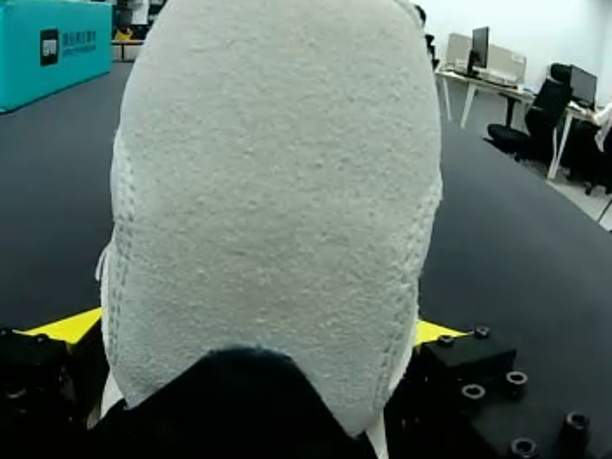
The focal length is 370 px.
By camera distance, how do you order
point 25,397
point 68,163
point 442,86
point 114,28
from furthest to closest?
point 442,86
point 114,28
point 68,163
point 25,397

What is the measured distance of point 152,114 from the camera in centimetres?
5.5

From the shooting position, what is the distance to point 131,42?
2220 mm

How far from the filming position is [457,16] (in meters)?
2.89

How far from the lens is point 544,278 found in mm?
210

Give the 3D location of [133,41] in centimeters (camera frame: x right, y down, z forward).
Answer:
(-124.5, -137.1, 222.8)

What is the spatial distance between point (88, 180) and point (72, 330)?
0.19 metres

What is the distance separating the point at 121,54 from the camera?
2617 millimetres

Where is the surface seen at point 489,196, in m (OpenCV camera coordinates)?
(0.176, -0.025, 0.320)

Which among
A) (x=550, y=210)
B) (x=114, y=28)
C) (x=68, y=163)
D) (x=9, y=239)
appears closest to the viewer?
(x=9, y=239)

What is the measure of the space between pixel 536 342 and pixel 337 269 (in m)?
0.16

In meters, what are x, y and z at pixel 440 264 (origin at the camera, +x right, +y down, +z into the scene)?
(0.081, 0.023, 0.211)

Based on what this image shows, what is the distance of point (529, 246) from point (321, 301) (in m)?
0.25

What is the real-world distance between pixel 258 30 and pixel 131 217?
0.125ft

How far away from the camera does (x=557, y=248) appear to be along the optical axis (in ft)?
0.81

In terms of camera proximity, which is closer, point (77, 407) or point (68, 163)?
point (77, 407)

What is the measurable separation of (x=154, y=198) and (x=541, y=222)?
335 millimetres

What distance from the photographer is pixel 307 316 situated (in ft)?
0.20

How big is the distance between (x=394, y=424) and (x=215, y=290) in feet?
0.21

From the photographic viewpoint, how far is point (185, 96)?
0.05 m

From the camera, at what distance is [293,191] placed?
58 millimetres

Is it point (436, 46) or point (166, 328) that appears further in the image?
point (436, 46)

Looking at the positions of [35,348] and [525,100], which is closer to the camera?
[35,348]
